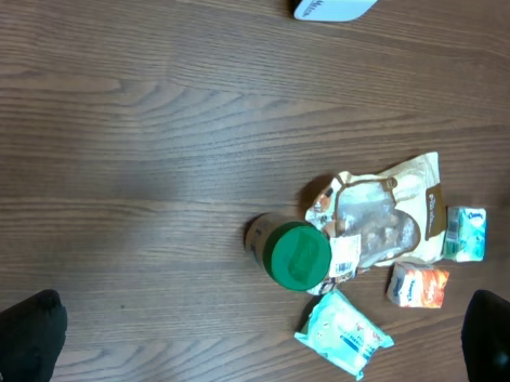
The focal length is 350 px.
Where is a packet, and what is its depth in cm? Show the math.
Location: (340, 333)
Edge pixels: (325, 357), (362, 315)
Size in the image = sqrt((362 - 325)**2 + (357 - 315)**2) = 56 px
Actual size ~ 7.0 cm
Distance from the camera = focal length * actual size / size in the image = 350 * 7.0 / 56 = 43.8 cm
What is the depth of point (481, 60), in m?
0.495
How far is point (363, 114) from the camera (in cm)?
44.4
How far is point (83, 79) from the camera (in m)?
0.347
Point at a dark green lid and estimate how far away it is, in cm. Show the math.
Location: (297, 247)
Edge pixels: (268, 241), (327, 271)
Size in the image = sqrt((327 - 268)**2 + (271 - 241)**2) = 66 px
Actual size ~ 6.7 cm
Distance from the camera = focal length * actual size / size in the image = 350 * 6.7 / 66 = 35.5 cm
